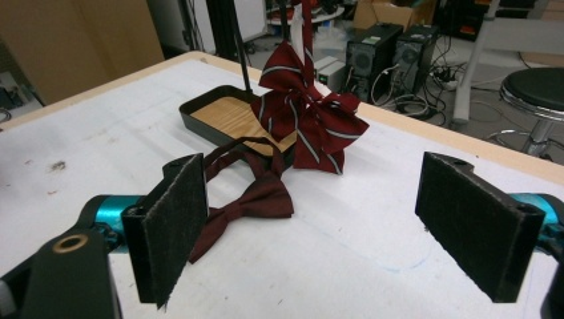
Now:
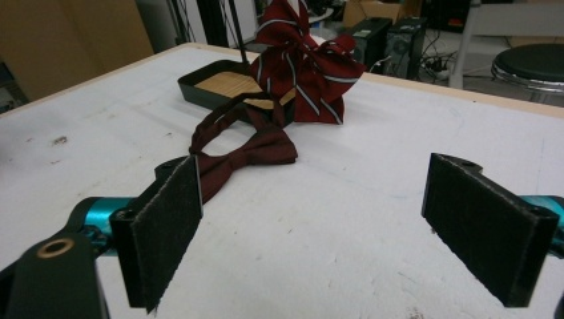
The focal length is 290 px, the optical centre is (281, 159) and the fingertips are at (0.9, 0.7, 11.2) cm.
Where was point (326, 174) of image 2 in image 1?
[321, 235]
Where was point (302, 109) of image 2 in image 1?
[302, 155]
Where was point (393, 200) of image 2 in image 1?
[385, 273]
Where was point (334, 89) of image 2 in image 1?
[335, 143]
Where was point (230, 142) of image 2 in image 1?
[228, 186]
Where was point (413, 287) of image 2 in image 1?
out of view
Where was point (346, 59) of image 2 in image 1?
[350, 115]
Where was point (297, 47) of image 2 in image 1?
[300, 96]
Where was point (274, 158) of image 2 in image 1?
[270, 214]
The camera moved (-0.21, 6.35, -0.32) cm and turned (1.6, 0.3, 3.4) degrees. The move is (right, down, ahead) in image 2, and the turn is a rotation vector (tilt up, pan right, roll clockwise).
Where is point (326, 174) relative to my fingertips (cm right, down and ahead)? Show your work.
In image 1: (321, 235)
Lens distortion: small
With the camera's turn undone = (321, 235) rotated by (-1.6, -0.3, -3.4) degrees = (324, 241)
Disparity in y = 241 − 174 = 67 px
Pixels from centre = 241 − 159 = 82 px
Depth = (focal length × move down − pixels from centre × move ahead) / disparity = (290 × 6.35 − 82 × (-0.32)) / 67 = (1841.5 − (-26.24)) / 67 = 1867.74 / 67 = 27.9 cm
Right of the camera = (x − centre x) × depth / focal length = (326 − 281) × 27.9 / 290 = 4.3 cm
Down from the camera = (y − centre y) × depth / focal length = (174 − 159) × 27.9 / 290 = 1.4 cm
Offset = (right, down, depth) − fingertips = (4.3, 1.4, 27.9) − (0.9, 0.7, 11.2) = (3.4, 0.7, 16.7) cm
Between the fingers? no
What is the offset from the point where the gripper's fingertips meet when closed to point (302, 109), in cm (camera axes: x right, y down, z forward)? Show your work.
In image 1: (302, 155)
Lens distortion: small
With the camera's turn undone = (302, 155) rotated by (-1.6, -0.3, -3.4) degrees = (300, 162)
Disparity in y = 162 − 109 = 53 px
Pixels from centre = 162 − 159 = 3 px
Depth = (focal length × move down − pixels from centre × move ahead) / disparity = (290 × 6.35 − 3 × (-0.32)) / 53 = (1841.5 − (-0.96)) / 53 = 1842.46 / 53 = 34.8 cm
Right of the camera = (x − centre x) × depth / focal length = (302 − 281) × 34.8 / 290 = 2.5 cm
Down from the camera = (y − centre y) × depth / focal length = (109 − 159) × 34.8 / 290 = -6.0 cm
Offset = (right, down, depth) − fingertips = (2.5, -6.0, 34.8) − (0.9, 0.7, 11.2) = (1.6, -6.7, 23.6) cm
Between the fingers? no
